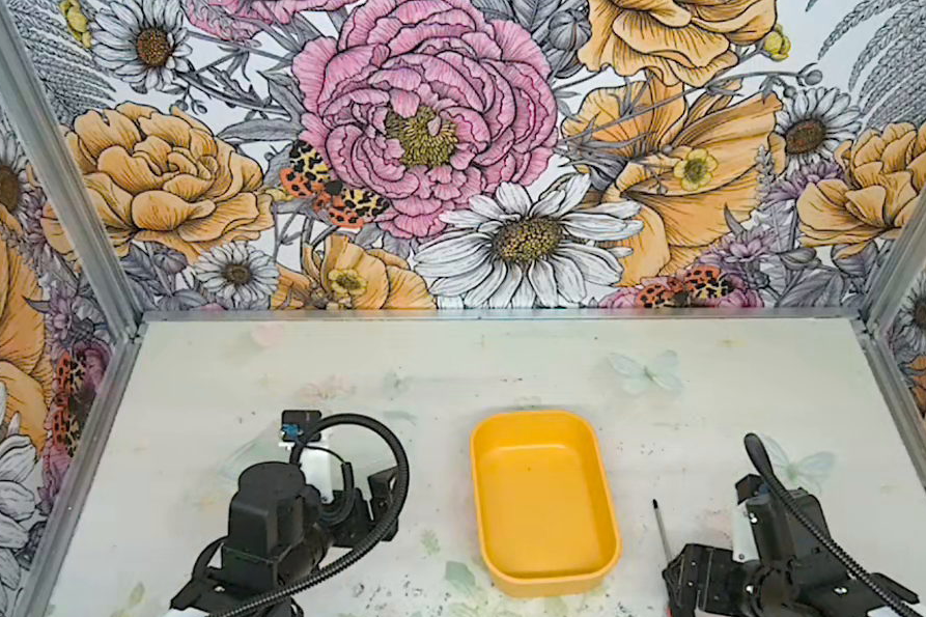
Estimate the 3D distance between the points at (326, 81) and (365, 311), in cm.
39.3
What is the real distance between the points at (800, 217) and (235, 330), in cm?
86.8
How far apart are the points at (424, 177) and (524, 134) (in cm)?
15.1
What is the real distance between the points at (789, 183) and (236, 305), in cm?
85.4
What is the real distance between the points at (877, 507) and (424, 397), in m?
0.623
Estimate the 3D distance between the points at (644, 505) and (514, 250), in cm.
42.8
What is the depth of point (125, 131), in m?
1.035
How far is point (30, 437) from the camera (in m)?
1.011
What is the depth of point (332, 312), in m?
1.274
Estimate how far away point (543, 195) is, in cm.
111.8
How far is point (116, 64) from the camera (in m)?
0.965
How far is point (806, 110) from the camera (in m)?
1.019
